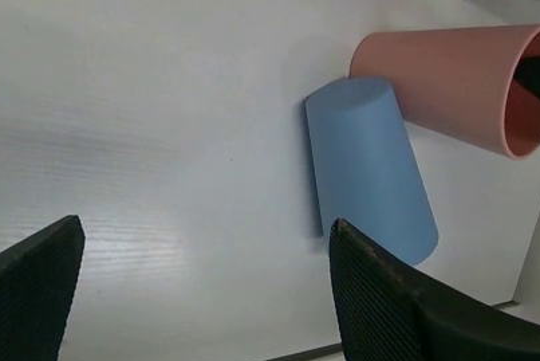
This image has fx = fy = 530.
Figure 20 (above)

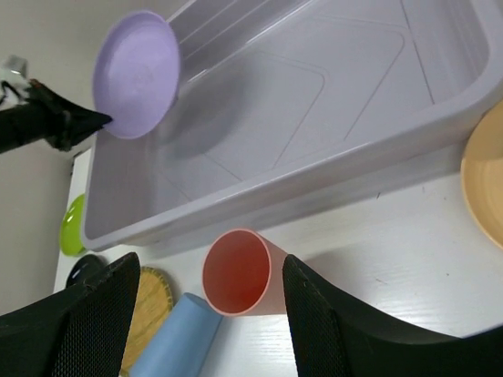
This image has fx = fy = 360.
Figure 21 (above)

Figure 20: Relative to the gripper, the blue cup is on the right.
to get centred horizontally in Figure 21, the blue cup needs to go right.
